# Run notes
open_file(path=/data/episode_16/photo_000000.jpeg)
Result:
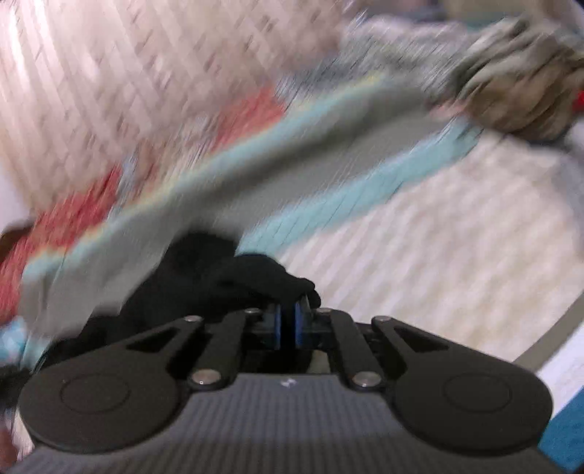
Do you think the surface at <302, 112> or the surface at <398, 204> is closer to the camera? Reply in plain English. The surface at <398, 204> is closer to the camera.
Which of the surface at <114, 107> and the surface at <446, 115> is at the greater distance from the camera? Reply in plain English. The surface at <114, 107> is the more distant one.
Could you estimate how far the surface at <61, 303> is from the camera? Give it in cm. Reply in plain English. Around 60.4 cm.
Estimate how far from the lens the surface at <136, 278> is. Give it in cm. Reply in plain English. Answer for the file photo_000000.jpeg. Estimated at 55.5 cm.
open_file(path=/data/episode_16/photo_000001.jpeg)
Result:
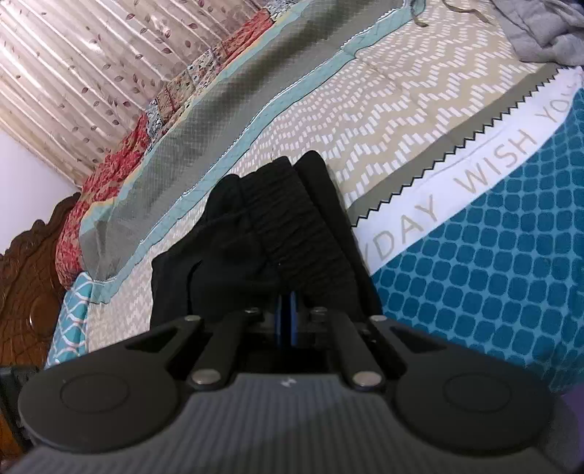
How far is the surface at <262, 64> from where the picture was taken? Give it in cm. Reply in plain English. Depth: 55.8 cm.
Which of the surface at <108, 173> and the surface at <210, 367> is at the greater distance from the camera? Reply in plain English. Looks like the surface at <108, 173>.
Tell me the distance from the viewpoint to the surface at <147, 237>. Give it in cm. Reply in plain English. About 72.1 cm from the camera.
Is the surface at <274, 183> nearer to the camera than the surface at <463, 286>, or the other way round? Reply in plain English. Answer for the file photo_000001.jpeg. The surface at <463, 286> is in front.
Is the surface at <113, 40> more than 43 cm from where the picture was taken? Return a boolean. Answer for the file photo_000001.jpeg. True
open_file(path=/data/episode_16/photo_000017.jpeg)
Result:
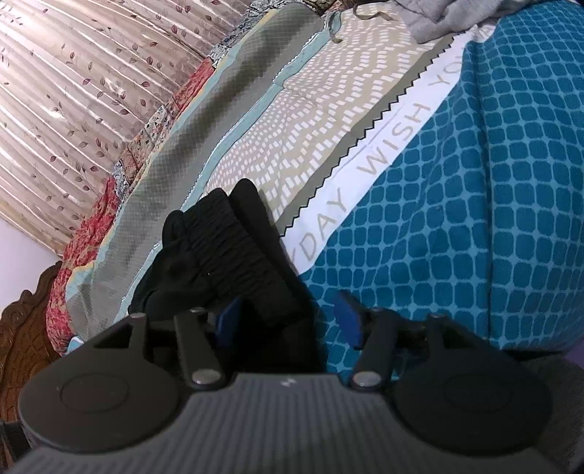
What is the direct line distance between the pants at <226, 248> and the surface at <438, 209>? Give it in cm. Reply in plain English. Estimated: 15.0 cm.
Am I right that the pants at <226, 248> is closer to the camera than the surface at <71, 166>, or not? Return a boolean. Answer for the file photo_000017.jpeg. True
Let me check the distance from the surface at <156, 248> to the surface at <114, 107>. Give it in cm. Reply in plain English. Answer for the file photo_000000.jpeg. My estimate is 93.0 cm.
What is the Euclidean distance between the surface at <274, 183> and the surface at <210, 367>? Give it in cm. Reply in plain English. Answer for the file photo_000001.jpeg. Just about 17.0 cm.
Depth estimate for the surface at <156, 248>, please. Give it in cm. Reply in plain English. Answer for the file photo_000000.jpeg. Roughly 59.6 cm.
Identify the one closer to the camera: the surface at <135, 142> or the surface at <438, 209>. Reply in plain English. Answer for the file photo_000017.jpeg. It looks like the surface at <438, 209> is nearer.
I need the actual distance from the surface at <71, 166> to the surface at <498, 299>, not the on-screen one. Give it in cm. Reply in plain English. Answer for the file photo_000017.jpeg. It comes to 175.7 cm.
